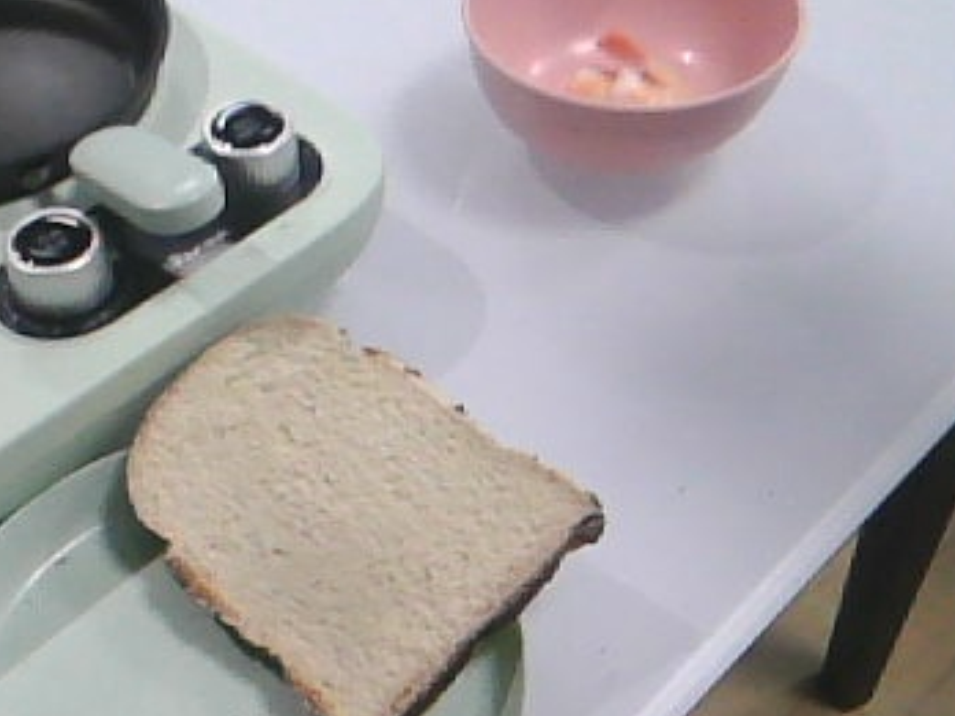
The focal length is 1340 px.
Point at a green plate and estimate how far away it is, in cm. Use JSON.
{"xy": [67, 635], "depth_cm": 43.9}
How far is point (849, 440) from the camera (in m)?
0.48
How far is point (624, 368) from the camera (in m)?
0.51
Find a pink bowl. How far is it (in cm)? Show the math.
Pixel: (681, 17)
Opposite edges: (473, 53), (791, 53)
Size in pixels = 791 − 473 = 318 px
Physical size ≈ 12.7 cm
Depth = focal length × physical size / size in pixels = 1340 × 12.7 / 318 = 53.5 cm
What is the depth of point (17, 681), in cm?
42.9
